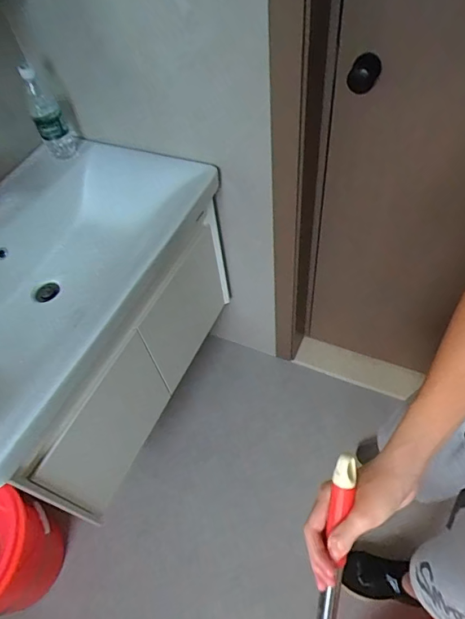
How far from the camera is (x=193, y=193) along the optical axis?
950 millimetres

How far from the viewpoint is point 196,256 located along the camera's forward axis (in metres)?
1.120

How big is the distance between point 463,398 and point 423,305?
884mm

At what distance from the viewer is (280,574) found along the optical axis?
123.5cm

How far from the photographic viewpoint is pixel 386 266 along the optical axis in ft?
3.875

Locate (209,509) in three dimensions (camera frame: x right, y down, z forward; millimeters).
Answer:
(-75, 639, 1330)

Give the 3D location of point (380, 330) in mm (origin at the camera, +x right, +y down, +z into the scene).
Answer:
(496, 69, 1400)

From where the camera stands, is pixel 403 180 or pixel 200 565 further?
pixel 200 565

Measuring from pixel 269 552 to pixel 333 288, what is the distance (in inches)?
33.07

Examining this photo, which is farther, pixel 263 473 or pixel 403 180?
pixel 263 473

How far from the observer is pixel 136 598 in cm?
119.2

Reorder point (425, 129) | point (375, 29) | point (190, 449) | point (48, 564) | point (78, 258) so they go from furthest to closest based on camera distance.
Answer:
point (190, 449) > point (48, 564) > point (78, 258) > point (425, 129) > point (375, 29)

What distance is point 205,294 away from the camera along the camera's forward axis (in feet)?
4.122

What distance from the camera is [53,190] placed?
105.1 cm

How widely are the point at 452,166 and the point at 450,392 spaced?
2.388 ft

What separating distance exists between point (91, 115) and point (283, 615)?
147.4cm

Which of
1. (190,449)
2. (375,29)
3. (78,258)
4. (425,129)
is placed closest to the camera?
(375,29)

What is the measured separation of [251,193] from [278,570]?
1.099 metres

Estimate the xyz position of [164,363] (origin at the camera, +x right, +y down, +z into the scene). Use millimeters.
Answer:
(-201, 161, 1232)

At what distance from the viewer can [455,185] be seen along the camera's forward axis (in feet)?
3.227

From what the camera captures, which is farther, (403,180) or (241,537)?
(241,537)

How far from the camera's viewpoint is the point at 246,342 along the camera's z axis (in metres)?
1.550

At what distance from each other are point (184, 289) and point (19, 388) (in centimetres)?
48.2
